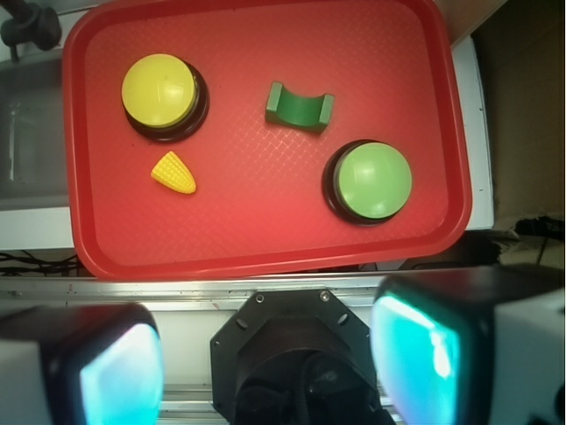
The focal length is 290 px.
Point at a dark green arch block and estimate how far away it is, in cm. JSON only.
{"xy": [299, 106], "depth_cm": 26.9}
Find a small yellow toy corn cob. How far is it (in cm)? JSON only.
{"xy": [173, 173], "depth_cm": 27.0}
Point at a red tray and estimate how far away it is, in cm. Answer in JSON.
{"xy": [256, 240], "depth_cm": 28.6}
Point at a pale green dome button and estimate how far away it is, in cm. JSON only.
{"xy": [375, 181], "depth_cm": 24.9}
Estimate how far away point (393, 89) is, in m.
0.292
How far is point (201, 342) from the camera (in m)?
0.280
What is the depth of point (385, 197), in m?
0.249
